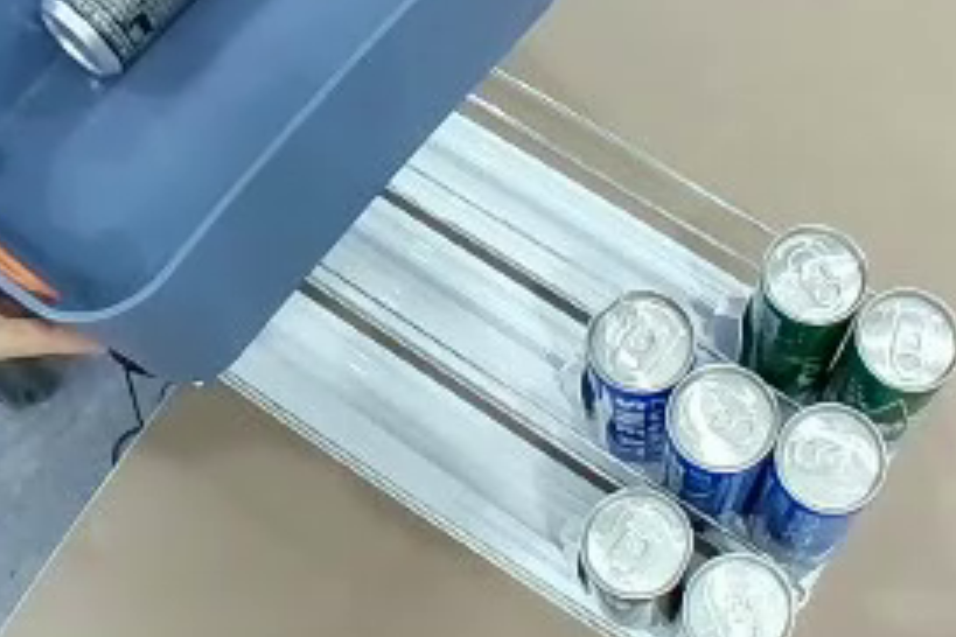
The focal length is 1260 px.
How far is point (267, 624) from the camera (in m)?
0.690
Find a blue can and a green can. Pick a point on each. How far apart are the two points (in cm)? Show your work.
Blue can: at (828, 463), depth ~ 55.9 cm
Green can: at (803, 306), depth ~ 58.2 cm
Gap in the image plane ~ 7.3 cm
Depth gap = 58.2 - 55.9 = 2.3 cm
Total distance = sqrt(gap in the image plane**2 + depth gap**2) = sqrt(7.3**2 + 2.3**2) = 7.7 cm
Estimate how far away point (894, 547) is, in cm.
69.2
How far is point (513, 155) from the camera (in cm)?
76.0
